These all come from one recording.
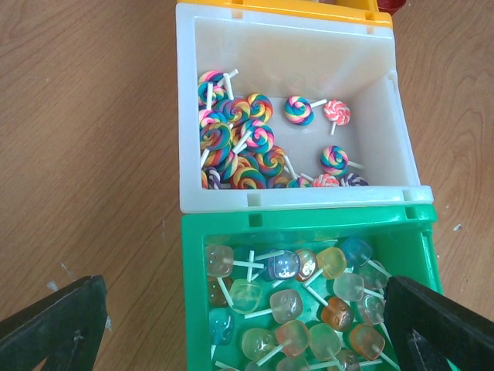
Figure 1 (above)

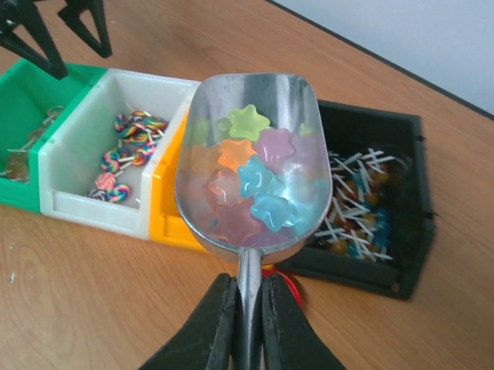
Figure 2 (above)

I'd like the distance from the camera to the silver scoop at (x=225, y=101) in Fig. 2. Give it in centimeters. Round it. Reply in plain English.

Looks like 14 cm.

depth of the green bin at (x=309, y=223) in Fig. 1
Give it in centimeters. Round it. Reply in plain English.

Around 15 cm.

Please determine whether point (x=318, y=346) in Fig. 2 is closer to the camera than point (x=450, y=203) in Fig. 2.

Yes.

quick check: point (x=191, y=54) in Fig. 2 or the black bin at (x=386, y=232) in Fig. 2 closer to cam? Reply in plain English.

The black bin at (x=386, y=232) in Fig. 2 is nearer the lens.

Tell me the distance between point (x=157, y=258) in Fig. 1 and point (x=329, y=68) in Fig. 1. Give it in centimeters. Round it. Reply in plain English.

My estimate is 18 cm.

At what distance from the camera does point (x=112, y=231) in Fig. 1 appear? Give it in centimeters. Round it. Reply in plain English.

20 cm.

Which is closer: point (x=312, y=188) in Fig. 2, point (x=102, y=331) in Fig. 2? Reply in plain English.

Point (x=312, y=188) in Fig. 2 is nearer the lens.

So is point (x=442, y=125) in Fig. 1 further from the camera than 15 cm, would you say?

Yes.

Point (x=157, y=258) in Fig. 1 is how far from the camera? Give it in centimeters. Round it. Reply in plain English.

I'd estimate 21 cm.

